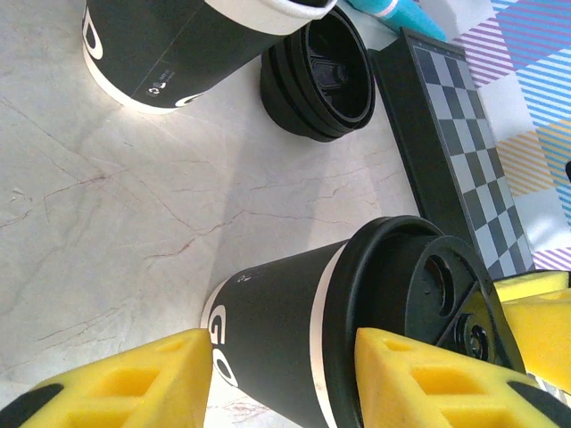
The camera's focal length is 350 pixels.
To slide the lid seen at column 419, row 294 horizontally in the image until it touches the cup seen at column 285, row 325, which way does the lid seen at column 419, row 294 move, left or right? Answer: Left.
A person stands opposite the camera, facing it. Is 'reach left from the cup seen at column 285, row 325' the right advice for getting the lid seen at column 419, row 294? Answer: Yes.
